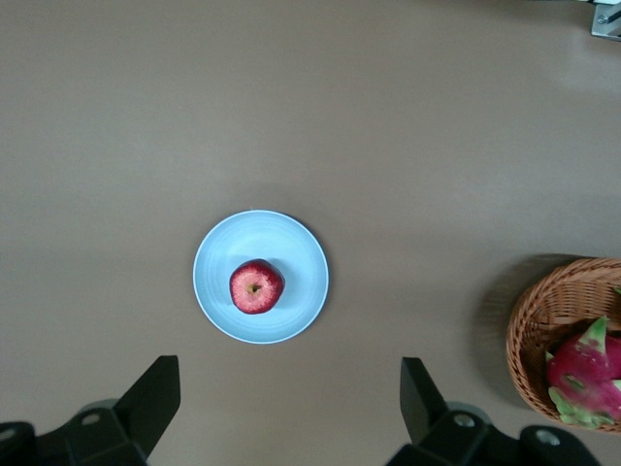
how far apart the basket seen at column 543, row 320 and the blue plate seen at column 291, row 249 0.393 meters
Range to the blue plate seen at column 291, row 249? 0.563 meters
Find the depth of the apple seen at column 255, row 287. 0.495 meters
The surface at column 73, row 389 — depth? 0.599 meters
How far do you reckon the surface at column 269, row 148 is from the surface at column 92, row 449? 0.496 meters
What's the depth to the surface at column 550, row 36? 0.532 meters
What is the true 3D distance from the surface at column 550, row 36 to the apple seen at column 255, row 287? 0.545 meters
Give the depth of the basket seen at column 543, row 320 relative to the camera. 0.558 meters
